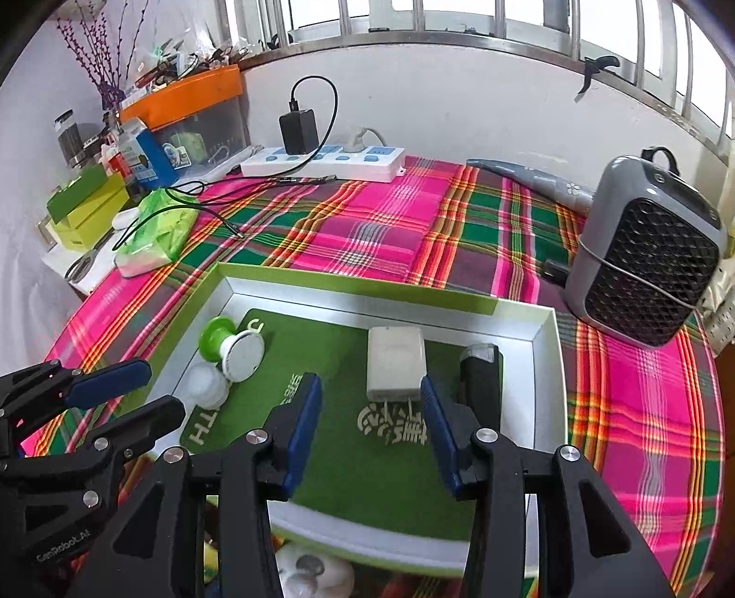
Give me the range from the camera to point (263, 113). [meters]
0.525
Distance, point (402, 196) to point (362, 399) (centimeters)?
24.0
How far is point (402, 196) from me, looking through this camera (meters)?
0.316
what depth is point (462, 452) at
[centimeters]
6.9
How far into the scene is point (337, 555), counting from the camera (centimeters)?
8.1
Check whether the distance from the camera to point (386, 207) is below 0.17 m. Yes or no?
no
